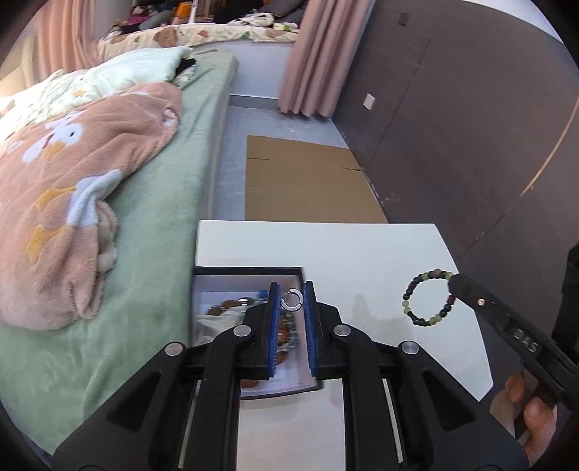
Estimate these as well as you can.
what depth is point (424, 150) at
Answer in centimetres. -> 78.9 cm.
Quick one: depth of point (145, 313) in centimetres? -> 19.8 cm.
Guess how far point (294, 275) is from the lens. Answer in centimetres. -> 21.2 cm.
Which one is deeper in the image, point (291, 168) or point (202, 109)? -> Point (291, 168).
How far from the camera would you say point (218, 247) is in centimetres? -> 26.8 cm.
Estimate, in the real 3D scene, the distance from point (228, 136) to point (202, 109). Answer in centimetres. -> 77.0 cm.
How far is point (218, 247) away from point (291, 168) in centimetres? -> 94.3 cm.
